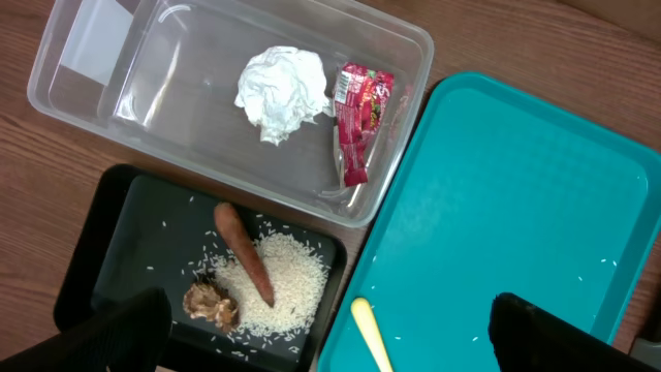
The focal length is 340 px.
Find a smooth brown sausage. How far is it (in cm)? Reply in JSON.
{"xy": [230, 227], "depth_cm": 35.9}
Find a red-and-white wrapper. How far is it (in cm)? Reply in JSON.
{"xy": [364, 86], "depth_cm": 36.5}
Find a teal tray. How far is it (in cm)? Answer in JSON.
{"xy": [520, 213], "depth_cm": 39.7}
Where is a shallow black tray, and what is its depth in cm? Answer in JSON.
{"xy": [127, 243], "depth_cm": 38.1}
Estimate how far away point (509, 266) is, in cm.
39.5
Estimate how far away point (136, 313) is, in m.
0.079
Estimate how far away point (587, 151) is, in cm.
40.0
